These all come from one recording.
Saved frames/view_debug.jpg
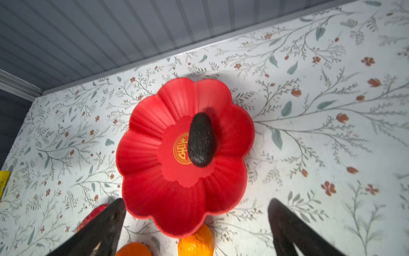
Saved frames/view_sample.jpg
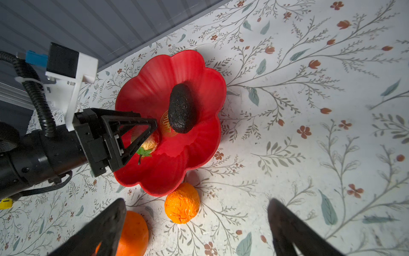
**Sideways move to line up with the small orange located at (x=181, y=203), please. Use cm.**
left by 1.9 centimetres

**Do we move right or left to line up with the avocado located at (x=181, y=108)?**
left

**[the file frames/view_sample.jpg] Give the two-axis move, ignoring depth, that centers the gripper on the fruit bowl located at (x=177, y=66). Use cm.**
left by 3.8 centimetres and up by 5.5 centimetres

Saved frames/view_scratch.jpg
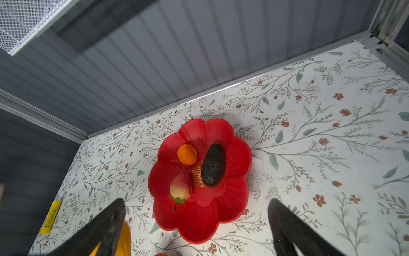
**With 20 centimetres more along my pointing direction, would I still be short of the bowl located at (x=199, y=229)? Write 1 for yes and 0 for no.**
0

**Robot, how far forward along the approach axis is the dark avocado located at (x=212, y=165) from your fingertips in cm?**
17.4 centimetres

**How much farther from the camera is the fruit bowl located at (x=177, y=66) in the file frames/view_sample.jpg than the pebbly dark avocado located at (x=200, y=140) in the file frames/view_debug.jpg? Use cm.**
6.1 centimetres

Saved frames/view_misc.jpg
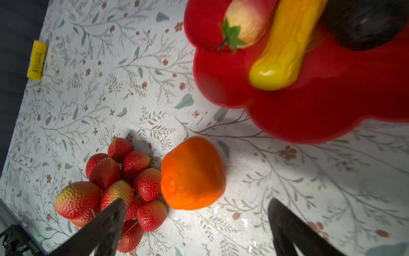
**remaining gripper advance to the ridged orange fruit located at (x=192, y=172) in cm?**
3.8 centimetres

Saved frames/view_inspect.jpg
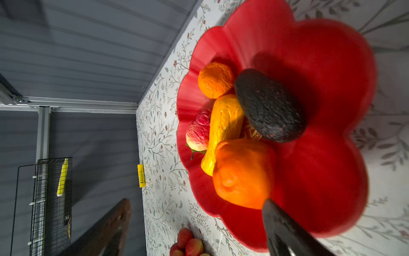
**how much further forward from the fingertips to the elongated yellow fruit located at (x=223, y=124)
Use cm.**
10.8 centimetres

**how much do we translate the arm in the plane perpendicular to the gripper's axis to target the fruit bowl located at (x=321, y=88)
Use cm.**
right by 10.7 centimetres and up by 5.9 centimetres

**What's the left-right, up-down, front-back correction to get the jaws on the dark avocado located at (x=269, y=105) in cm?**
right by 7.1 centimetres, up by 4.1 centimetres and forward by 6.6 centimetres

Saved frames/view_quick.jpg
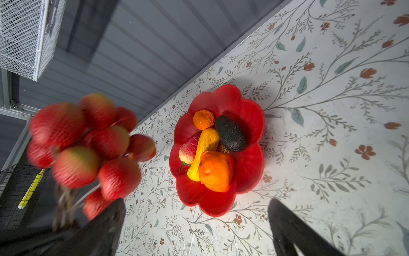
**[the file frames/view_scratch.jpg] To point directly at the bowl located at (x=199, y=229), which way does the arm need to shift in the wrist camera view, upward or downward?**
down

